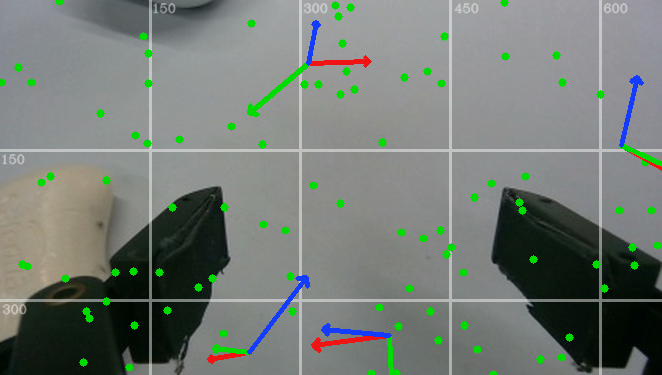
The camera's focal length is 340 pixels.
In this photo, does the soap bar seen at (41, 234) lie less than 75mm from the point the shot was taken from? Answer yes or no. no
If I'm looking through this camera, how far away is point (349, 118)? approx. 193mm
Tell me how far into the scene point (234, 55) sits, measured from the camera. approx. 226mm
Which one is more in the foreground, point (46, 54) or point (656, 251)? point (656, 251)
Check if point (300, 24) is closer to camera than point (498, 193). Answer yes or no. no
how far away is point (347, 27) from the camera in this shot approx. 241mm
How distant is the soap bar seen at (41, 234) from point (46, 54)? approx. 179mm
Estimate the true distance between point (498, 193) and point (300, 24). approx. 177mm
